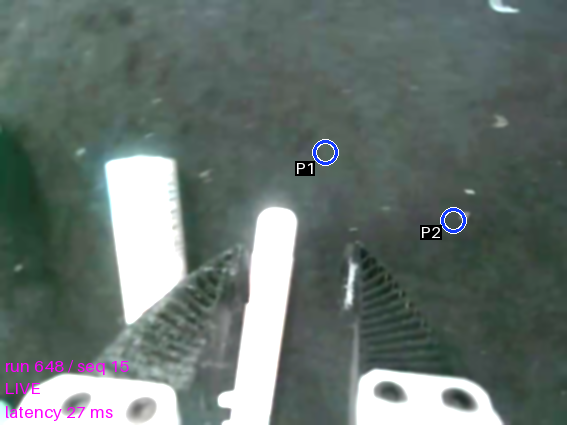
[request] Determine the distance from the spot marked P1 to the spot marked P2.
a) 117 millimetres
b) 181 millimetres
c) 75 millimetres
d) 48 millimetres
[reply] d
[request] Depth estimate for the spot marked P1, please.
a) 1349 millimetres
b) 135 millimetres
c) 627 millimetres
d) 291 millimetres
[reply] b
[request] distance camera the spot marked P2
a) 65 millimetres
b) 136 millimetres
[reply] b
